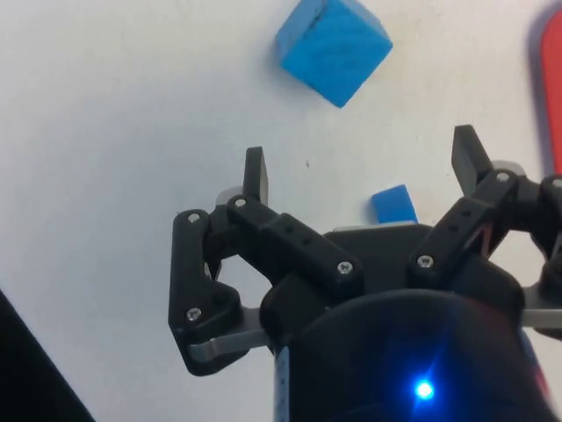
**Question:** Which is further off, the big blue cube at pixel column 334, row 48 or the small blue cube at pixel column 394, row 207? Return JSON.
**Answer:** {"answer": "small blue cube"}

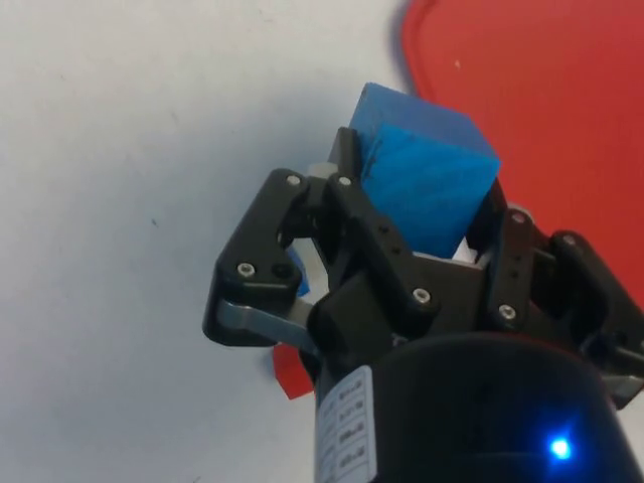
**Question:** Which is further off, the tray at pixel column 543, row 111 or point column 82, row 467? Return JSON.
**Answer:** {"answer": "point column 82, row 467"}

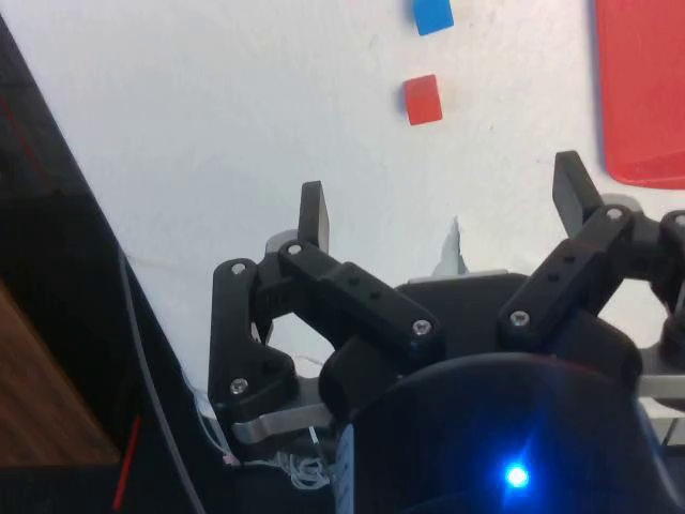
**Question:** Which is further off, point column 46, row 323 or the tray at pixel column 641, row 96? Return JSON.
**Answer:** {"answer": "point column 46, row 323"}

